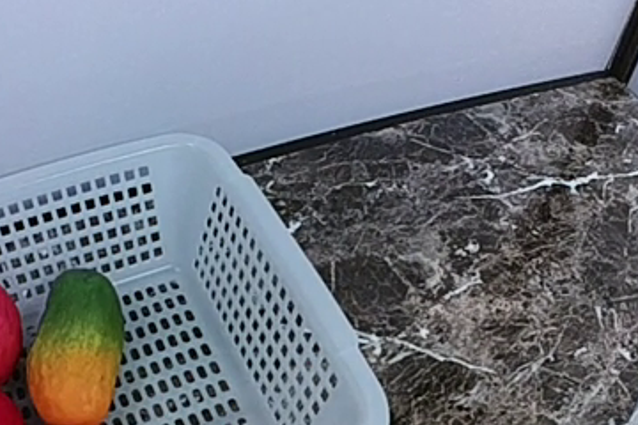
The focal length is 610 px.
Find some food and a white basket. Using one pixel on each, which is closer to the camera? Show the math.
Food: at (77, 351), depth ≈ 35.6 cm
White basket: at (250, 401), depth ≈ 39.6 cm
Compare the depths: 35.6 < 39.6
Closer: food
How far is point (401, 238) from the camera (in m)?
0.509
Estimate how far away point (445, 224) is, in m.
0.523
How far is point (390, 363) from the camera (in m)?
0.430
